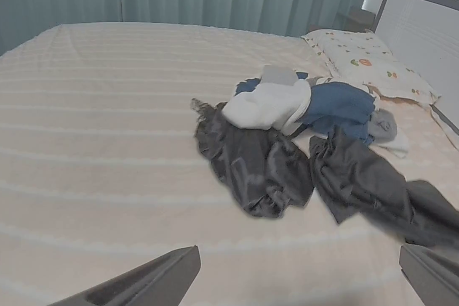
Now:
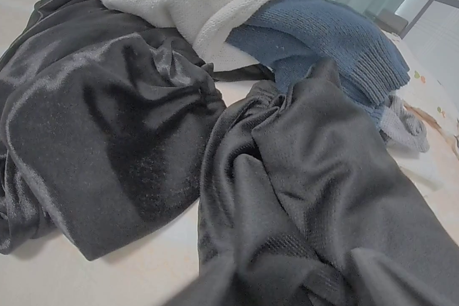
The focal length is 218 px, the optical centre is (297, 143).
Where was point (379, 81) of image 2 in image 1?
[361, 113]
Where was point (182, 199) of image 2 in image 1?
[312, 185]
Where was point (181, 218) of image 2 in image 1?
[313, 191]
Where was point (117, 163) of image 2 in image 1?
[299, 180]
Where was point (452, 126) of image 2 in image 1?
[427, 98]
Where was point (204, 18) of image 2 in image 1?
[285, 121]
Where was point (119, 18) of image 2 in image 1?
[258, 134]
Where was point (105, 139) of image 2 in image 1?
[294, 175]
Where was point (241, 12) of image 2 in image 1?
[300, 115]
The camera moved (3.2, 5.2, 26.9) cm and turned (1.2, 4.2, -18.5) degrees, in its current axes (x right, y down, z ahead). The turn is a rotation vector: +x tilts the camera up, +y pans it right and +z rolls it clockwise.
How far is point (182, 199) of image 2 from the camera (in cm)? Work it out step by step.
Match in image 1: (312, 185)
Lens distortion: too large to triangulate
Estimated depth ≈ 10.2 cm
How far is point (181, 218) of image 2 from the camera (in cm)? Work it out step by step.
Match in image 1: (313, 191)
Lens distortion: too large to triangulate
Estimated depth ≈ 10.2 cm
